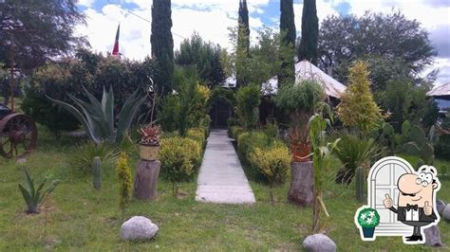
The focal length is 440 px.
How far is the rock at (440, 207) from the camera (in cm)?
717.8
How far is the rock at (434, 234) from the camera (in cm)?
550.4
